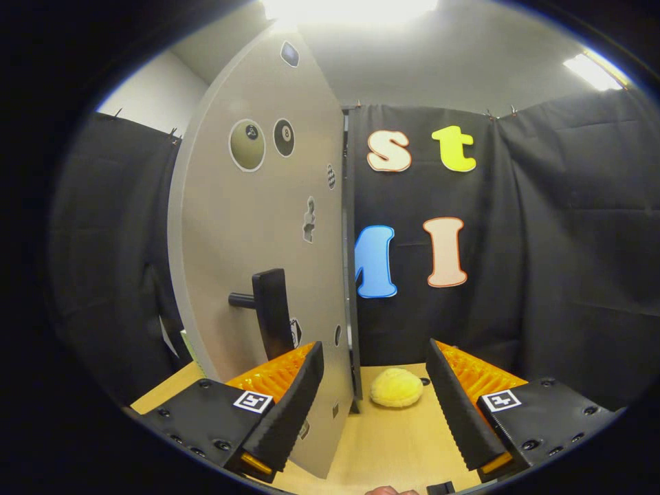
How far back is point 368,92 relative to point 465,394, as seen by the camera?
89.1 cm
Distance of point 390,254 from the lens?
87.5 cm
Can you tell if point 397,200 is more than 200 cm away from the camera? (yes/no)
no
